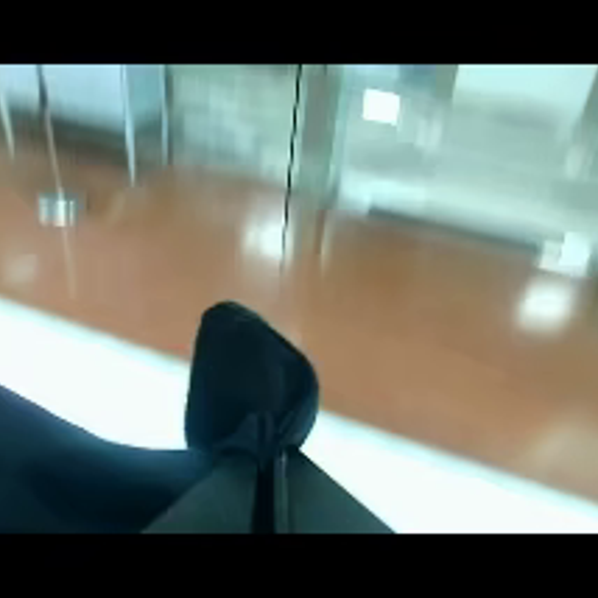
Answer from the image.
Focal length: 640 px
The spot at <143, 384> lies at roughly 98 centimetres from the camera.
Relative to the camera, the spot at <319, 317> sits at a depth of 115 centimetres.
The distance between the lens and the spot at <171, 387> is 98 centimetres.
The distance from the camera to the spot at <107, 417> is 92 centimetres.
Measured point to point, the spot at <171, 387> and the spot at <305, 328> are 27 centimetres apart.
